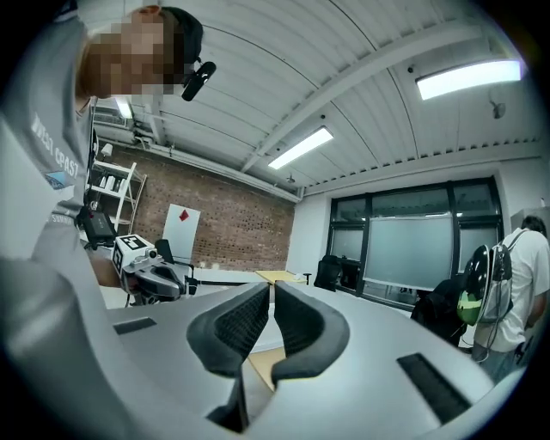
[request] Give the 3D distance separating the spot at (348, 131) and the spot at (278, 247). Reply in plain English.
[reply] Somewhere around 10.5 feet.
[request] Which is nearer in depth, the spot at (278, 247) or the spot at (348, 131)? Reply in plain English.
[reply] The spot at (348, 131) is nearer.
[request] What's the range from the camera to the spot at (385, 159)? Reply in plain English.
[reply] Approximately 5.9 feet.
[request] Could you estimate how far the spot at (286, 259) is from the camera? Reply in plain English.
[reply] The depth is 12.7 feet.
